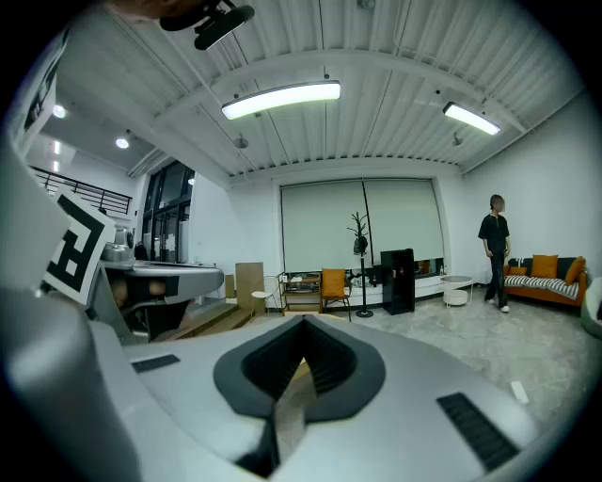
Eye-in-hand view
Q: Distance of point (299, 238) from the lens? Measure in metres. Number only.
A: 2.78
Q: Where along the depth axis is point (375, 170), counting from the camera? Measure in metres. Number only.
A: 2.45
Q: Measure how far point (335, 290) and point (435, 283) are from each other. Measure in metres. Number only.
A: 2.08
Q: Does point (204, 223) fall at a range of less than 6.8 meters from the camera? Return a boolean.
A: true
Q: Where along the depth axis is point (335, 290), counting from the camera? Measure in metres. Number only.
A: 2.22
